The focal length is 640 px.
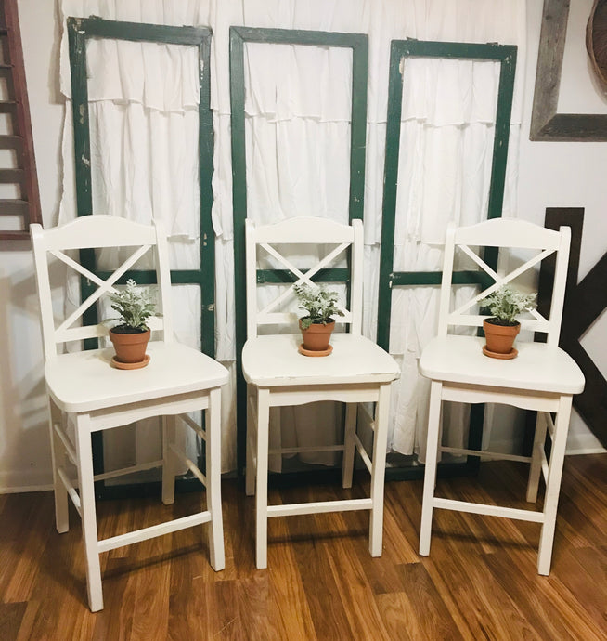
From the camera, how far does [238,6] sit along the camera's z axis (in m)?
2.20

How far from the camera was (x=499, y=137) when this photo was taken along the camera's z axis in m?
2.43

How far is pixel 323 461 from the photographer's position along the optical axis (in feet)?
8.75

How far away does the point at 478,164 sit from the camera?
8.05 feet

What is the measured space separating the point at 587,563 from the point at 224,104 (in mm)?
2008

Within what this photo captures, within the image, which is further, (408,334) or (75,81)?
(408,334)

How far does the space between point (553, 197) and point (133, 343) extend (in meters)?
1.77

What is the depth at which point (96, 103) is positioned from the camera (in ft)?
7.14

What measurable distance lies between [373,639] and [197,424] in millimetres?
1008

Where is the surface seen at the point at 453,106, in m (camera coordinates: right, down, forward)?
(0.56, -0.79, 2.38)

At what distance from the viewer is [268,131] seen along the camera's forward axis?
7.56 feet

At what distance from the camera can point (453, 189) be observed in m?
2.45

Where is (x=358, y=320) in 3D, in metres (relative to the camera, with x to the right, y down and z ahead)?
(0.21, 0.00, 2.41)

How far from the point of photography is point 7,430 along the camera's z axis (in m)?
2.49

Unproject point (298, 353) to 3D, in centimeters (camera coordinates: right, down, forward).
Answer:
(-2, 11, 219)

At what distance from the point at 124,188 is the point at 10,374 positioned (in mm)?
840

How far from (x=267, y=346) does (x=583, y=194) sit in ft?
4.81

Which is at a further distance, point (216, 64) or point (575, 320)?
point (575, 320)

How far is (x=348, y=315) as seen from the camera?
240cm

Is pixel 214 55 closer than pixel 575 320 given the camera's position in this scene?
Yes

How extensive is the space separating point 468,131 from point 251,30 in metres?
0.88
